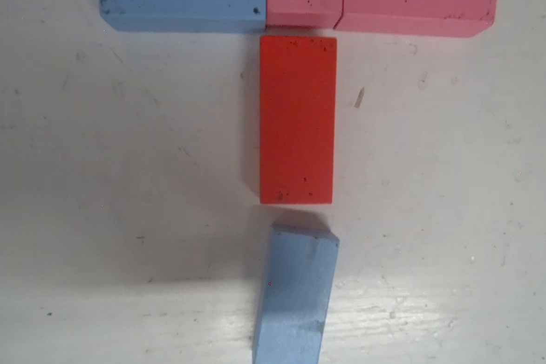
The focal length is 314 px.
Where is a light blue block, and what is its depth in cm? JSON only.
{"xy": [295, 300], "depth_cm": 13.4}
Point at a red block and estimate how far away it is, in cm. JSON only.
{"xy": [296, 118], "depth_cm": 12.3}
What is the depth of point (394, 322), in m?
0.154
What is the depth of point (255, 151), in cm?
13.8
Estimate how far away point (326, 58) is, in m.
0.121
